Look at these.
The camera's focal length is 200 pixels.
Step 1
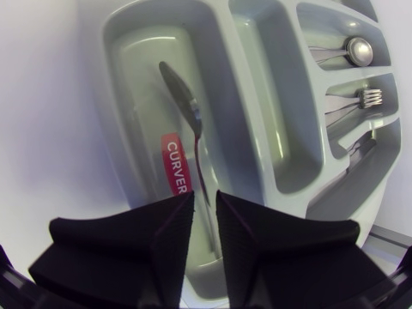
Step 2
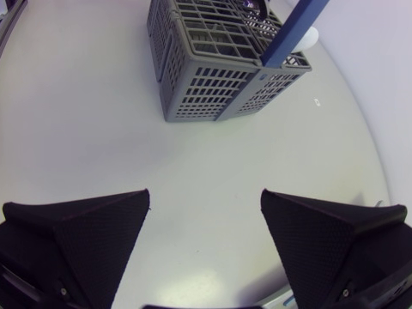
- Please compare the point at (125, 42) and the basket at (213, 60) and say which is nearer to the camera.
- The basket at (213, 60)
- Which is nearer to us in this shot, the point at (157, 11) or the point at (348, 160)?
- The point at (157, 11)
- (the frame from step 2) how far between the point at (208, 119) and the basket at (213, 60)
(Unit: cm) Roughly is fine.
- Approximately 11 cm
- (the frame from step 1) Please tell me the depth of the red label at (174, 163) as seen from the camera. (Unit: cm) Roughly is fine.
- Approximately 12 cm
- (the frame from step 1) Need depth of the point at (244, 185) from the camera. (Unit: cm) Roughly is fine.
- Approximately 11 cm
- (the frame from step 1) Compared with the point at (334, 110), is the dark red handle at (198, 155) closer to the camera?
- Yep
